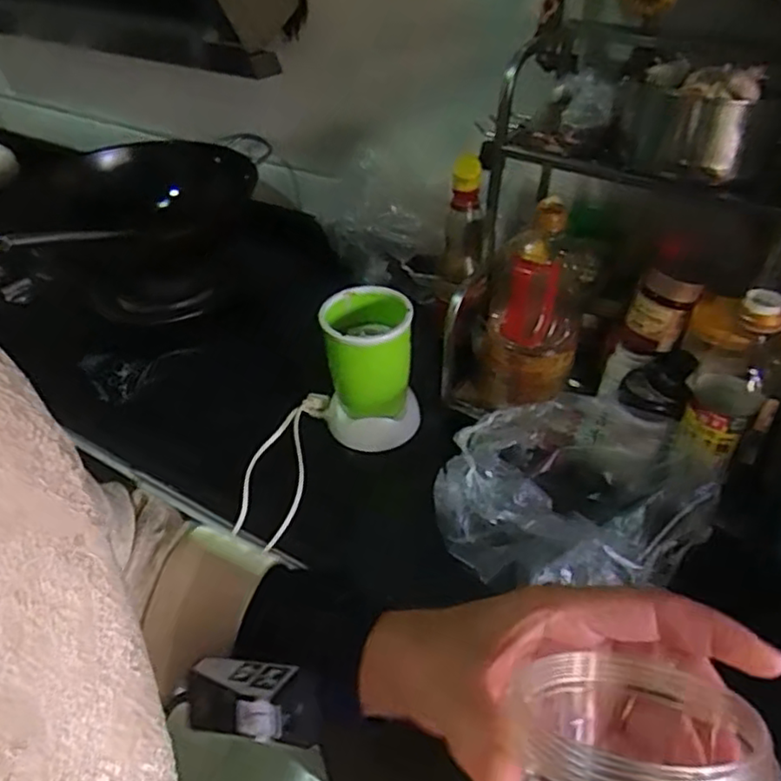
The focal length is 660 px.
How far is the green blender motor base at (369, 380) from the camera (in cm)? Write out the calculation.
Opposite edges: (363, 286), (374, 453)
Real size ≈ 19.2 cm
Apparent size = sqrt((374 - 363)^2 + (453 - 286)^2) = 167 px
Distance = focal length * real size / apparent size = 660 * 19.2 / 167 = 75.9 cm
